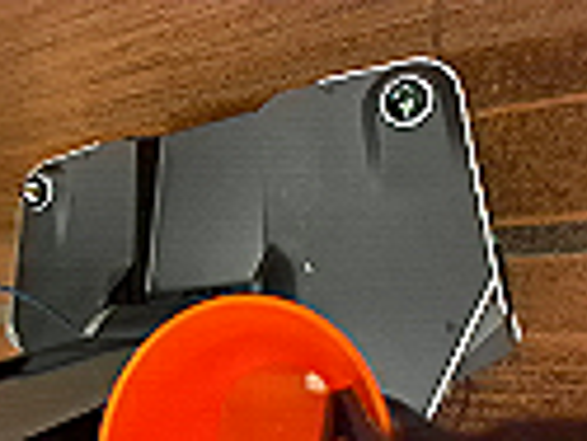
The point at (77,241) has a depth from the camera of 603 mm.
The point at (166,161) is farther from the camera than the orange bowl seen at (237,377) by 447 mm.
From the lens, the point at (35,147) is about 1052 mm away.
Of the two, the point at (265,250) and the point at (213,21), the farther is the point at (213,21).
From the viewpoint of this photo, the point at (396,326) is 402 mm away.
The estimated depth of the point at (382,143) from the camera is 444 mm.
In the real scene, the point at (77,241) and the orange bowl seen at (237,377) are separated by 517 mm, point to point.
